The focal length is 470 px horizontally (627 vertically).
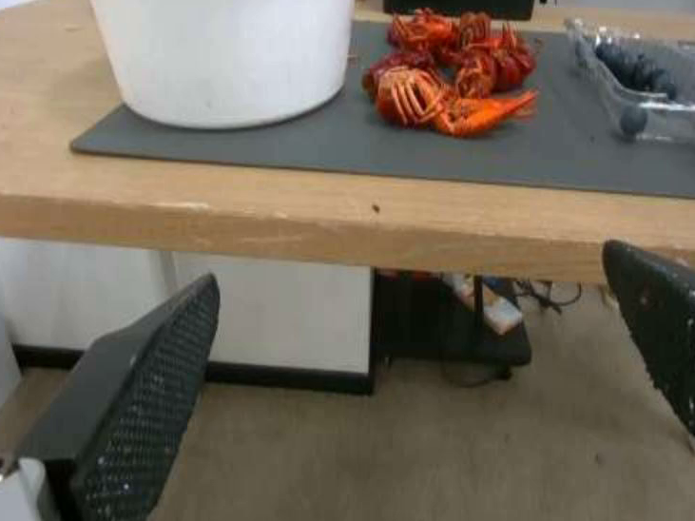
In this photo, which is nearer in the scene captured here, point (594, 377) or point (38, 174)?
point (38, 174)

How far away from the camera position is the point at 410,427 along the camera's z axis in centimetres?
116.2

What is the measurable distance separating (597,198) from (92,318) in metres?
1.306

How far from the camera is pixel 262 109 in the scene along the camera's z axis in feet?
1.125

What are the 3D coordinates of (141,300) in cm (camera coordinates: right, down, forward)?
(-53.5, 7.7, 122.8)

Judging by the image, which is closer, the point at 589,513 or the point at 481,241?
the point at 481,241

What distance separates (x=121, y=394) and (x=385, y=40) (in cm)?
52.4

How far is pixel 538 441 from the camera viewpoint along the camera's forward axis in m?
1.128

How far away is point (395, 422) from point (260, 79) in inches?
37.40

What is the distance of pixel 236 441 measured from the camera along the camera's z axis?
113.8 centimetres

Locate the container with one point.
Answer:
(655, 81)

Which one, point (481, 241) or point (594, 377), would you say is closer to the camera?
point (481, 241)

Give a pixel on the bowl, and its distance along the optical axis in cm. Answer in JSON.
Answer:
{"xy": [219, 29], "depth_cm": 30.6}

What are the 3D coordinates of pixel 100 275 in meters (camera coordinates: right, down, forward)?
(-0.632, 0.027, 1.209)

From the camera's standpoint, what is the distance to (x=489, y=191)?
0.291 m

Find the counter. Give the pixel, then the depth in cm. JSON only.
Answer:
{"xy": [9, 104], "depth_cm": 39.6}

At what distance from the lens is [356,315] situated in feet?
3.786

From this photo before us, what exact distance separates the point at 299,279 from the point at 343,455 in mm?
329

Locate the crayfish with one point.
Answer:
(452, 76)

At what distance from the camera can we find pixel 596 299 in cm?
151.3

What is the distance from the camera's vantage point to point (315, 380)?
4.051 ft
